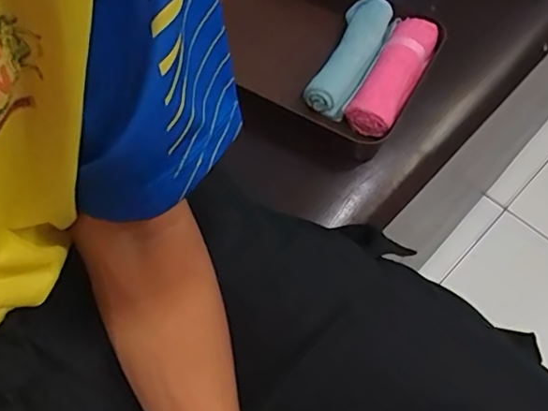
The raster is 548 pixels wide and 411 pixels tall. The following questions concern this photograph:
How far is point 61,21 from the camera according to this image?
0.712 feet

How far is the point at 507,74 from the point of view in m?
1.12

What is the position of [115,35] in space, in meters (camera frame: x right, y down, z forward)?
(-0.073, -0.078, 0.254)

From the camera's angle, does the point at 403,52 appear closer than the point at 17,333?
No

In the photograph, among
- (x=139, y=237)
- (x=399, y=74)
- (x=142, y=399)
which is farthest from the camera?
(x=399, y=74)

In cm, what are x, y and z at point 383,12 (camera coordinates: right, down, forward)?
(11.8, -20.7, 57.5)

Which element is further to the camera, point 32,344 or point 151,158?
point 32,344

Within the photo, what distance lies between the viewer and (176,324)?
0.32m

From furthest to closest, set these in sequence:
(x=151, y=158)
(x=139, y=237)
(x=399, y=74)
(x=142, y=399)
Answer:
(x=399, y=74), (x=142, y=399), (x=139, y=237), (x=151, y=158)

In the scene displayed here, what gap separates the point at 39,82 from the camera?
244 mm

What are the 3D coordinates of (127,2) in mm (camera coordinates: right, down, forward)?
(-65, -91, 246)

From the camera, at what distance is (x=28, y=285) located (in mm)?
300

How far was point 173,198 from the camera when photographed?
1.051ft

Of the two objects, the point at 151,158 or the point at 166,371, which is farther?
the point at 166,371

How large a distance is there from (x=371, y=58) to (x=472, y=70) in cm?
75.7

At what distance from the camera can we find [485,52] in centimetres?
118.0

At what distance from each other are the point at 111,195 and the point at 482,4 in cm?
113.5

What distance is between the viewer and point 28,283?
11.80 inches

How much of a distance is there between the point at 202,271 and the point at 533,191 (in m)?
1.38

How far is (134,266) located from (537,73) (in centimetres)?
164.1

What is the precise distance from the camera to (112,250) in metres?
0.32

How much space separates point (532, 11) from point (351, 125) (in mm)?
727

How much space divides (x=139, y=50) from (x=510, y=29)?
1.05 meters
